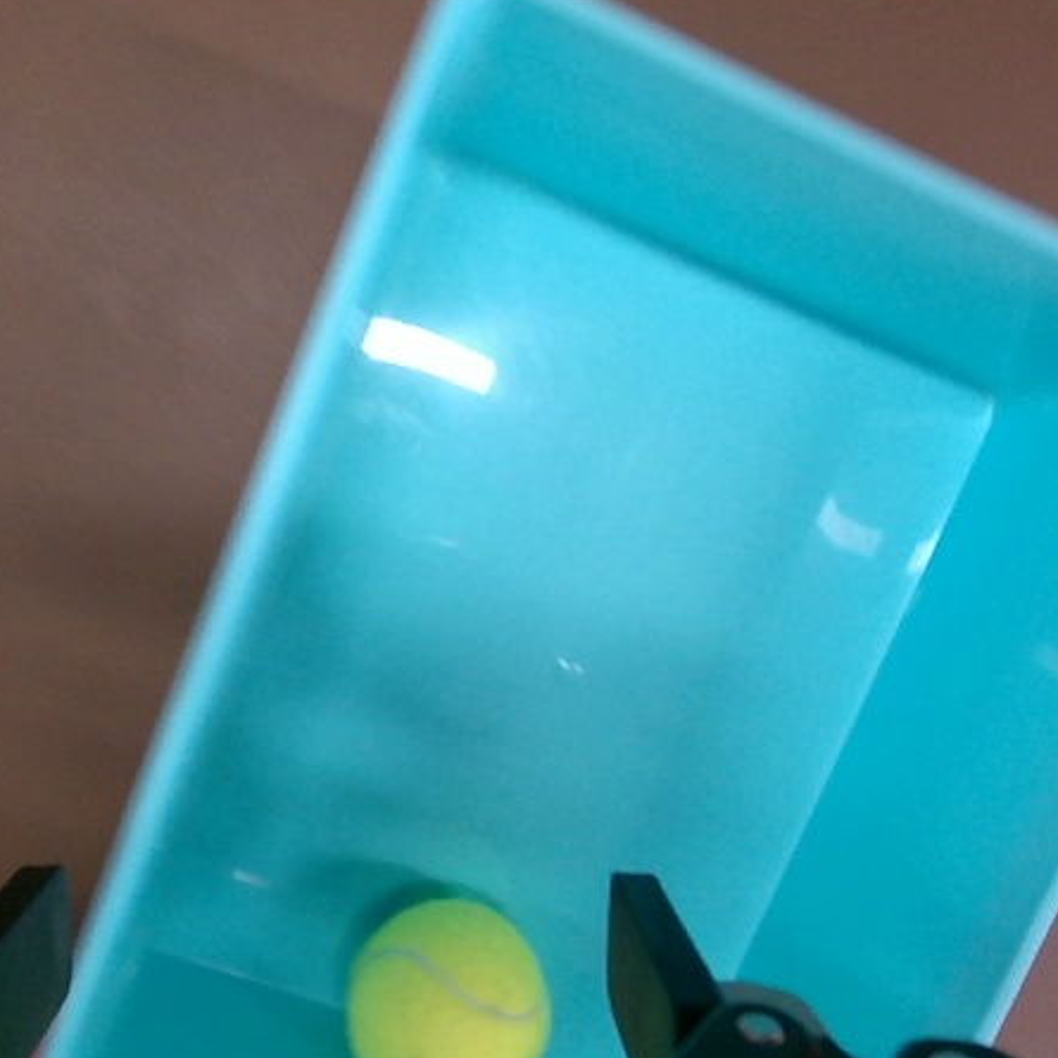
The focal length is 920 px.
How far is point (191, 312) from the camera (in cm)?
29.9
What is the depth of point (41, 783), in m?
0.32
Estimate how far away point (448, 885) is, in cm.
33.5
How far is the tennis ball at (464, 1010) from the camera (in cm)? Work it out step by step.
Actual size: about 6.6 cm
Opposite edges: (348, 1010), (550, 1010)
Size in pixels = 550 - 348 = 202 px
Depth = focal length * actual size / size in pixels = 920 * 6.6 / 202 = 30.1 cm
